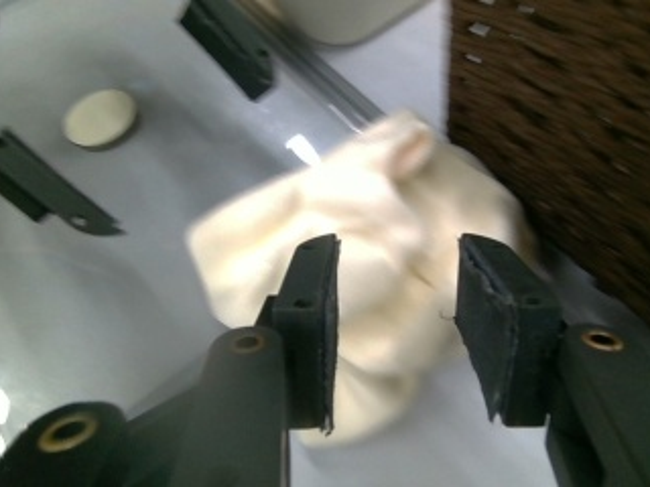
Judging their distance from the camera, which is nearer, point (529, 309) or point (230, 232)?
point (529, 309)

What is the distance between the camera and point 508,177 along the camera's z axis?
0.515 ft

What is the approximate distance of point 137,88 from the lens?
23.7 centimetres

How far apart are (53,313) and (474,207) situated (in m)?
0.168

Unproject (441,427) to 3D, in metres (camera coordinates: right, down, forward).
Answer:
(0.038, 0.059, 0.139)

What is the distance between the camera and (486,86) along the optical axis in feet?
0.458

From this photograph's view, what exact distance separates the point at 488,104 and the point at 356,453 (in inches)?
4.84

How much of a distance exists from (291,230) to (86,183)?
147 millimetres

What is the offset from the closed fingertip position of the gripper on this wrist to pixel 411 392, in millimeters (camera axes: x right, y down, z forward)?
(10, 43, 32)

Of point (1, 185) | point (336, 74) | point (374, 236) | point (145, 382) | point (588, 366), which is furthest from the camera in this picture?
point (336, 74)

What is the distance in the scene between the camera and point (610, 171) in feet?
0.382

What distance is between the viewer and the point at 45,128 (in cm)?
23.5

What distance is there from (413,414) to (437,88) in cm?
14.5

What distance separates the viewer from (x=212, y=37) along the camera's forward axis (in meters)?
0.160

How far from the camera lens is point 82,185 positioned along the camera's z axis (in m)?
0.213

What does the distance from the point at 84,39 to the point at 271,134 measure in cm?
14.4

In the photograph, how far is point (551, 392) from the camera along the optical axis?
0.065m

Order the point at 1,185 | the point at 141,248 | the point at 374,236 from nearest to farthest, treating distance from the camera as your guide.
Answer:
the point at 374,236
the point at 1,185
the point at 141,248

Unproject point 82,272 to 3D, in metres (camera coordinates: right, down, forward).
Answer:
(-0.100, 0.012, 0.192)

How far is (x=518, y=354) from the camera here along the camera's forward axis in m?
0.065

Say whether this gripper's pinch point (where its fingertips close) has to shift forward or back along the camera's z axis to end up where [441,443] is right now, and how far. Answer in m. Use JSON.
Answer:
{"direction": "forward", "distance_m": 0.026}

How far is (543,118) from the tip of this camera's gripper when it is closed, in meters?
0.066

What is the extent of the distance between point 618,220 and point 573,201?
0.015m

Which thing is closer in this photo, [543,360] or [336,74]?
[543,360]

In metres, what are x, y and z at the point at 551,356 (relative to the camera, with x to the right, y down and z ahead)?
(0.035, 0.017, 0.065)

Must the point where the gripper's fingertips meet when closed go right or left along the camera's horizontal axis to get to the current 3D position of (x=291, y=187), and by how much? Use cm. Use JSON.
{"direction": "left", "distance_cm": 2.6}

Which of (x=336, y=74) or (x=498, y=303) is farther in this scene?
(x=336, y=74)
